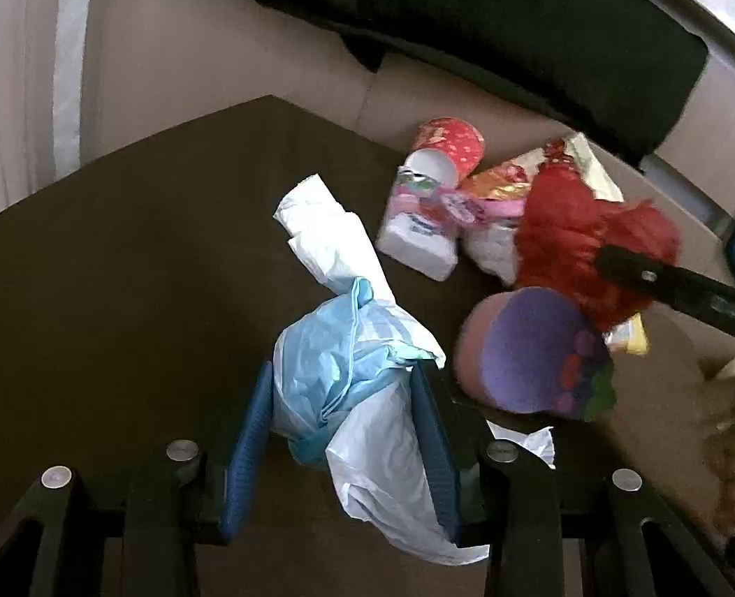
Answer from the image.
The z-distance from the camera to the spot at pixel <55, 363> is 0.145 meters.
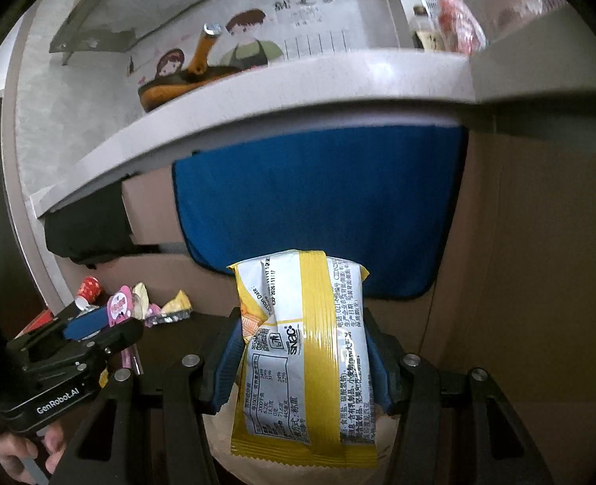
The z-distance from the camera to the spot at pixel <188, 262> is 0.382 meters.
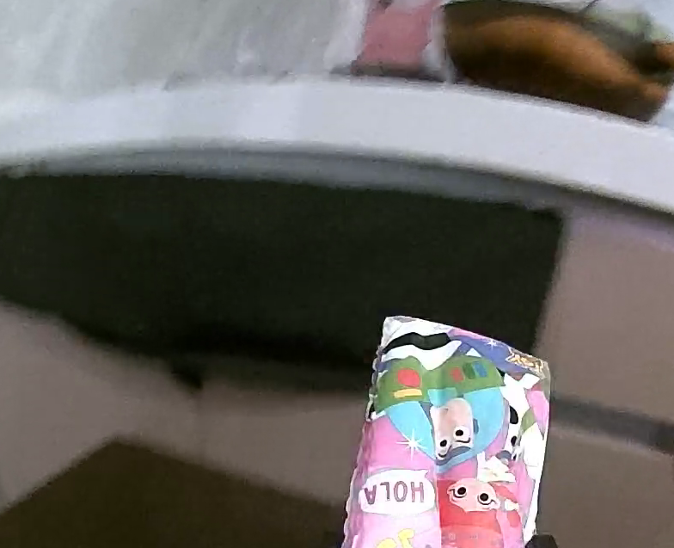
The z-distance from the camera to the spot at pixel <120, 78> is 0.917 meters.
